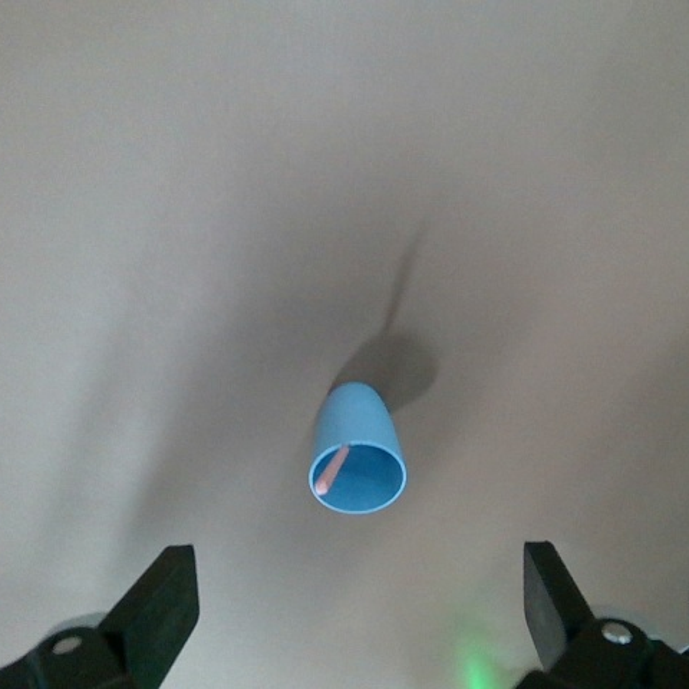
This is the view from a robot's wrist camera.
For this frame, decide whether the end effector is aligned with the blue cup at (355, 419) to within 2 cm.
No.
Along the approach direction, how far must the gripper still advance to reach the blue cup at (355, 419) (cm)?
Roughly 29 cm.
